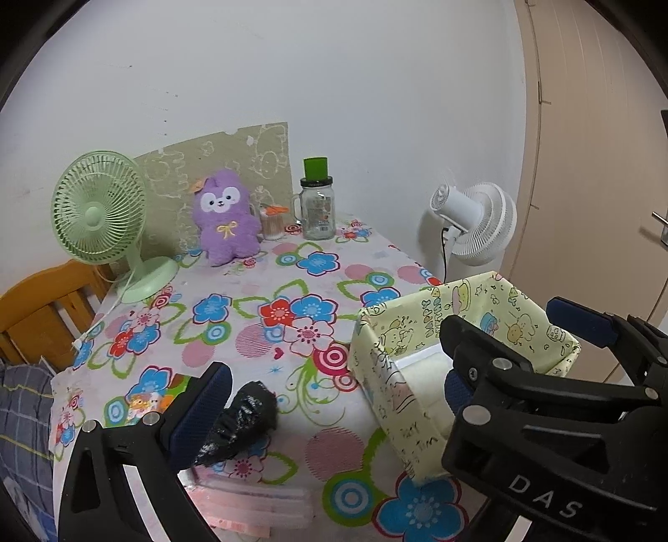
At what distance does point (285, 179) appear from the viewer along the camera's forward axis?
2.043 ft

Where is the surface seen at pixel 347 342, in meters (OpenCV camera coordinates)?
(0.014, 0.067, 0.336)

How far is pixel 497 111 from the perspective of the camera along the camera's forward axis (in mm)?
702

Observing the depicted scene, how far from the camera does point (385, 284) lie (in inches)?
17.34

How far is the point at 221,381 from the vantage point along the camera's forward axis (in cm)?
10.1

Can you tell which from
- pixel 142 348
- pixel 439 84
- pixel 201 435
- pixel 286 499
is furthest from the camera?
pixel 439 84

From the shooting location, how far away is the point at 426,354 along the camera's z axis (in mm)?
294

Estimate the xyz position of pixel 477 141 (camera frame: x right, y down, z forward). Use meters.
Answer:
(0.543, -0.582, 0.758)

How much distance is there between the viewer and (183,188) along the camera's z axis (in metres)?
0.522

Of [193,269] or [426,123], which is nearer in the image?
[193,269]

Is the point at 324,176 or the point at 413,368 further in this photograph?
the point at 324,176

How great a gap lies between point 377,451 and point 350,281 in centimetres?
29.5

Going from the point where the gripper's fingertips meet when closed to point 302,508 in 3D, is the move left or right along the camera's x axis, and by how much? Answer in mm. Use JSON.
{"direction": "left", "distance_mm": 30}

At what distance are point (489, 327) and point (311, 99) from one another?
64.2 centimetres

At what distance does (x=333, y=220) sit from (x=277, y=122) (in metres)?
0.296

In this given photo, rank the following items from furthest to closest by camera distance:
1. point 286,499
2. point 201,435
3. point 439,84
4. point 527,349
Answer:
point 439,84 > point 527,349 > point 286,499 > point 201,435

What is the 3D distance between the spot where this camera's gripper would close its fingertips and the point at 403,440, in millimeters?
108

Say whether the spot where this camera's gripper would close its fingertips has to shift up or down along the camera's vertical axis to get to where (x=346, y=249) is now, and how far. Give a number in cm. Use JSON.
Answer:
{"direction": "up", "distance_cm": 12.5}

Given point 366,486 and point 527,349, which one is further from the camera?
point 527,349

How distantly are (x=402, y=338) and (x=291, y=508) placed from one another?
0.685 ft

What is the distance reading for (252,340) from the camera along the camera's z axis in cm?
34.5

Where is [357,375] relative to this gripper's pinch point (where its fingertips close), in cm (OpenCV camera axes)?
(2.2, 5.6, 13.5)

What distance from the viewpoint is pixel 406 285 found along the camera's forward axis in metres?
0.436

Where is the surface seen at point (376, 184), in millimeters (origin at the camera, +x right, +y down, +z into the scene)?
(122, -328, 729)

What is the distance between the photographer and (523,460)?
3.8 cm

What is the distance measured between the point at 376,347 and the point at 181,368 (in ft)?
0.902

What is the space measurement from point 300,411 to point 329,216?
435 millimetres
